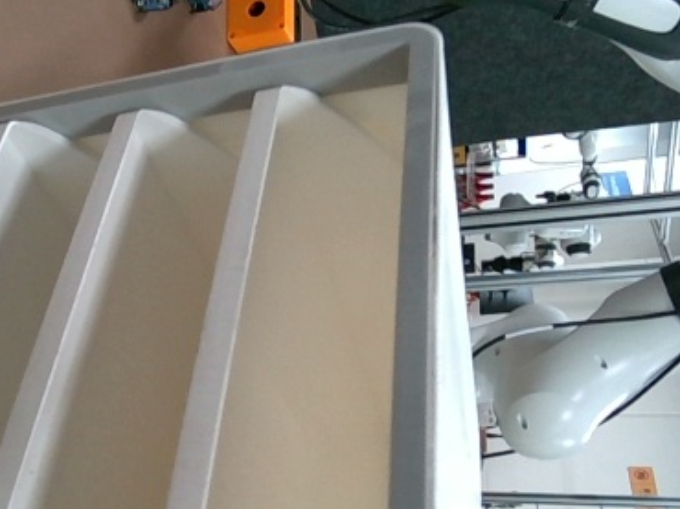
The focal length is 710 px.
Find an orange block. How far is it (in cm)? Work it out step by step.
Location: (261, 15)
Opposite edges: (226, 23), (294, 7)
Size in the image = √((294 - 226)² + (23 - 7)²) = 70 px
Real size ≈ 8.5 cm
Depth = focal length · real size / size in the image = 710 · 8.5 / 70 = 86.2 cm
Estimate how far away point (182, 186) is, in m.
0.322
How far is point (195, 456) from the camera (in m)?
0.215
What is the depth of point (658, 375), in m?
0.745
